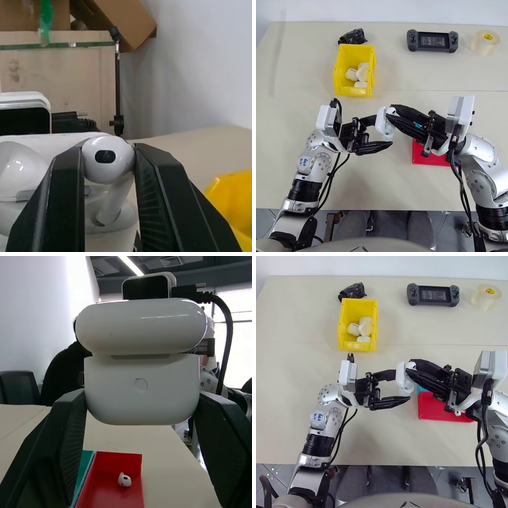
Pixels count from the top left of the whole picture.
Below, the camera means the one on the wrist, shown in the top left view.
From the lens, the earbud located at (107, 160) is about 9.4 cm away.
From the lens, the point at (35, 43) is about 98.7 cm away.
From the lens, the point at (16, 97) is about 18.0 cm away.
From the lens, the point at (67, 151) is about 8.8 cm away.
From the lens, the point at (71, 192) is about 6.7 cm away.
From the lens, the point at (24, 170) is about 13.0 cm away.
